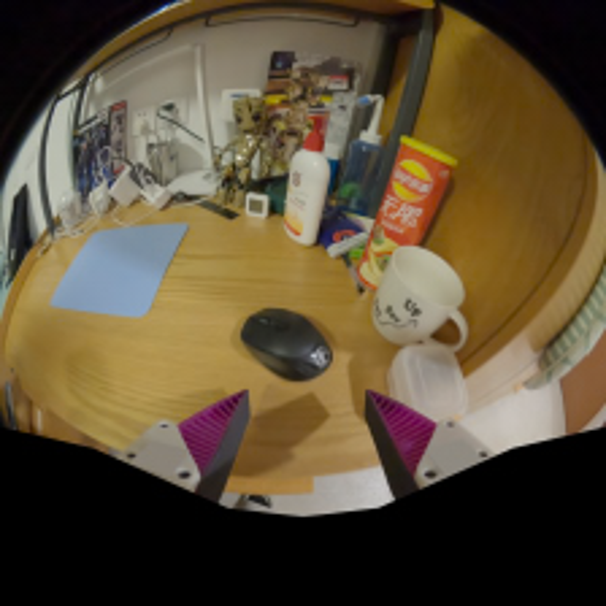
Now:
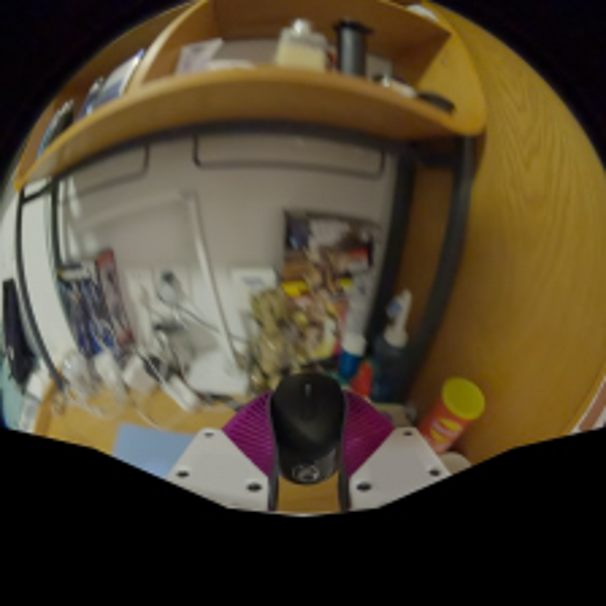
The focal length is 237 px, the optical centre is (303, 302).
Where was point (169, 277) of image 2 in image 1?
[169, 107]
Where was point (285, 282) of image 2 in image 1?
[268, 95]
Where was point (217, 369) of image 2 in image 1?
[196, 178]
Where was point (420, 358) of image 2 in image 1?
[396, 163]
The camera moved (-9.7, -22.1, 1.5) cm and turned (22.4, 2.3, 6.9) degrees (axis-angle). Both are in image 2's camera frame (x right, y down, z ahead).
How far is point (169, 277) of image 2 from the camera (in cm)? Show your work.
Same point in image 1: (169, 107)
Lens distortion: too large to triangulate
Depth ≈ 46.4 cm
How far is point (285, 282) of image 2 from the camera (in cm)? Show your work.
Same point in image 1: (268, 95)
Lens distortion: too large to triangulate
Depth ≈ 45.0 cm
